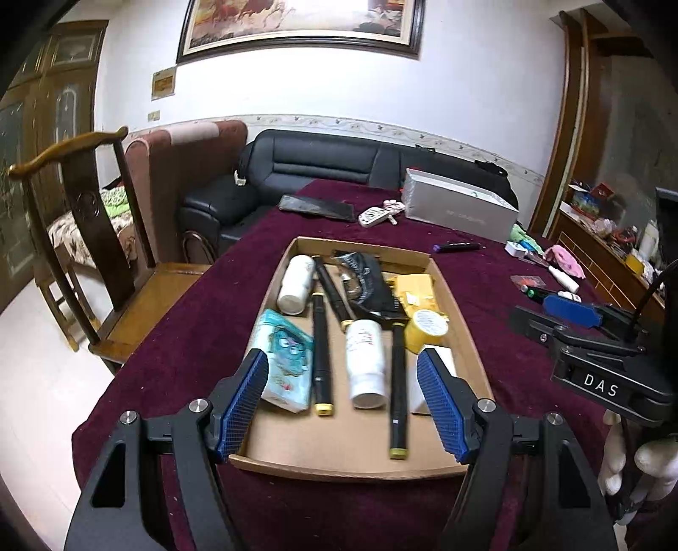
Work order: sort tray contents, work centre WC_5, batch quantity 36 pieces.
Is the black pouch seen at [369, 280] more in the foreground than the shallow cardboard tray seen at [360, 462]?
No.
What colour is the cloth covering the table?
The tablecloth is dark purple or maroon.
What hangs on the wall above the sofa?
A framed picture hangs on the wall above the sofa.
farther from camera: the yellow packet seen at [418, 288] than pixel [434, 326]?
Yes.
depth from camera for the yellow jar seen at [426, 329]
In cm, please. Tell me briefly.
Close to 23.7 centimeters.
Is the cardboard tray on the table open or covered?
Open at the top
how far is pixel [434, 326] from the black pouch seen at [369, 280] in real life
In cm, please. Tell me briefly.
Straight line: 8.6 centimeters.
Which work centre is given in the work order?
The work order gives work centre WC_5.
